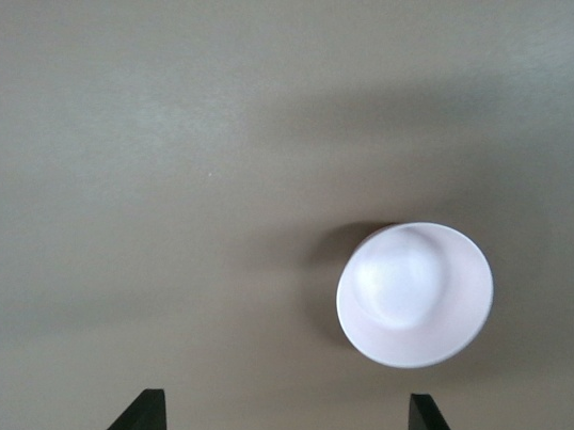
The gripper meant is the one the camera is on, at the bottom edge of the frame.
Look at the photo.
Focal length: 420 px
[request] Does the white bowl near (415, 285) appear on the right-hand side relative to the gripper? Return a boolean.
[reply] true
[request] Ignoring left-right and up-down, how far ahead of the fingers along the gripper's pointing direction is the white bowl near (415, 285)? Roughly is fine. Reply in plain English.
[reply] For the fingertips to be even with the white bowl near (415, 285), the arm must advance 19 cm.
